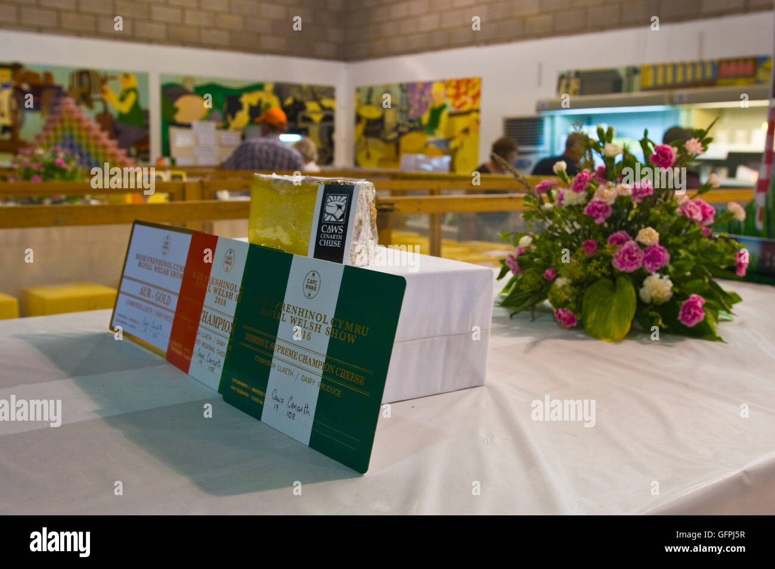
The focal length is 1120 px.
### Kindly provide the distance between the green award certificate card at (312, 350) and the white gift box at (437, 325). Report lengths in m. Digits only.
0.19

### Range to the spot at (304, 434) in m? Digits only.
1.20

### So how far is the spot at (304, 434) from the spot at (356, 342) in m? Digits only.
0.12

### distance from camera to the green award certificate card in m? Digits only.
1.21

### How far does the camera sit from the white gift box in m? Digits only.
1.34

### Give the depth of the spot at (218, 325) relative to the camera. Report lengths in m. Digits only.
1.36

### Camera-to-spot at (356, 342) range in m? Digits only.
1.17

